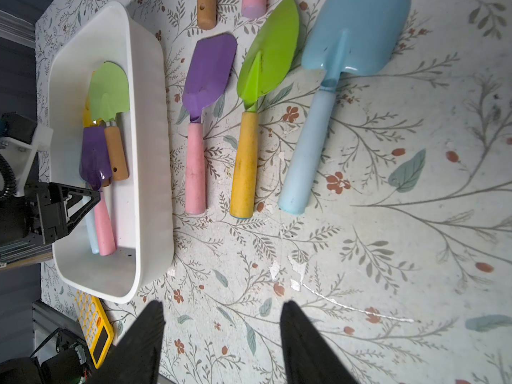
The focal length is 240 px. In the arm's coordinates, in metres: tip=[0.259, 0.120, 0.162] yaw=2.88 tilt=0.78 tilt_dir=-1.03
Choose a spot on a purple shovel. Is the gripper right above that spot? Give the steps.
Purple shovel: pixel (94, 157)
Spot straight below the gripper: (323, 244)
Gap right in the image ≈ -0.337 m
Gap up in the image ≈ 0.094 m
Image right, in the arm's axes = (cos(yaw), sin(yaw)) = (cos(2.88), sin(2.88)) = (-0.966, 0.259)
Image up, in the arm's axes = (-sin(yaw), cos(yaw)) = (-0.259, -0.966)
Move = gap right × image right + gap up × image up = -0.337 × (-0.966, 0.259) + 0.094 × (-0.259, -0.966) = (0.301, -0.178) m
New position = tip + move = (0.259, 0.120) + (0.301, -0.178) = (0.560, -0.058) m
Distance to move = √(0.301² + (-0.178)²) = 0.350 m
Lined up (within 0.02 m)? 0.350 ≥ 0.02, so no
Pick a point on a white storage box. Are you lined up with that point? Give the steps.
White storage box: pixel (151, 152)
Spot straight below the gripper: (323, 244)
Gap right in the image ≈ -0.186 m
Gap up in the image ≈ 0.088 m
Image right, in the arm's axes = (cos(yaw), sin(yaw)) = (cos(2.88), sin(2.88)) = (-0.966, 0.259)
Image up, in the arm's axes = (-sin(yaw), cos(yaw)) = (-0.259, -0.966)
Move = gap right × image right + gap up × image up = -0.186 × (-0.966, 0.259) + 0.088 × (-0.259, -0.966) = (0.157, -0.133) m
New position = tip + move = (0.259, 0.120) + (0.157, -0.133) = (0.416, -0.013) m
Distance to move = √(0.157² + (-0.133)²) = 0.206 m
Lined up (within 0.02 m)? 0.206 ≥ 0.02, so no
